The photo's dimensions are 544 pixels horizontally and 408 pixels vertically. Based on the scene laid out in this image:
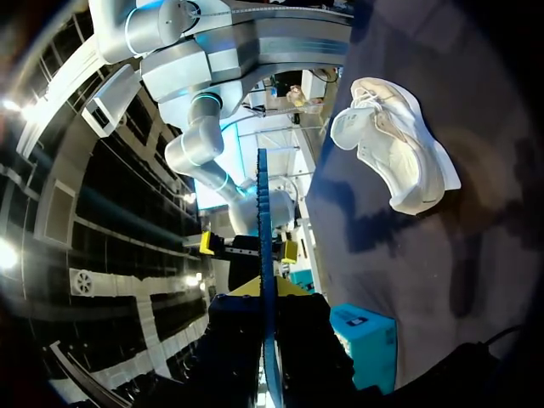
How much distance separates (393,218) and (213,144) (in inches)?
19.84

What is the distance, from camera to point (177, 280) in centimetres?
550.5

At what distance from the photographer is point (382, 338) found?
0.959 feet

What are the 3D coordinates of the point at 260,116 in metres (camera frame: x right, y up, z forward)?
(-0.180, 1.660, 2.944)

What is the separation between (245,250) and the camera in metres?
0.284

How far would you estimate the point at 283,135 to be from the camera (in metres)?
3.423

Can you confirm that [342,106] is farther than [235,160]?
No

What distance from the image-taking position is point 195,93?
53.5 centimetres

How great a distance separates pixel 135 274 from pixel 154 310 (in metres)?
1.371

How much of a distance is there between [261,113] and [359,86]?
300.8 cm

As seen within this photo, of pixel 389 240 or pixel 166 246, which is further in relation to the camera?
pixel 166 246

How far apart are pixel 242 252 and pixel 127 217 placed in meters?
5.167

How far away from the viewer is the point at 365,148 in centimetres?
24.7

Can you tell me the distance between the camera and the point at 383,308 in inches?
14.54

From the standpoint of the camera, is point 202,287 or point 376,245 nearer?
point 376,245

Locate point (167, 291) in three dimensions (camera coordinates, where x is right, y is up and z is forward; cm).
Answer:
(-346.7, -283.6, 487.8)

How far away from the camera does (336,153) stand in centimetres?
57.0

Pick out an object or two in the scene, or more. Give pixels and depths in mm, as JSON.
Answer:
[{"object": "insole", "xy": [264, 246], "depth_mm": 95}]
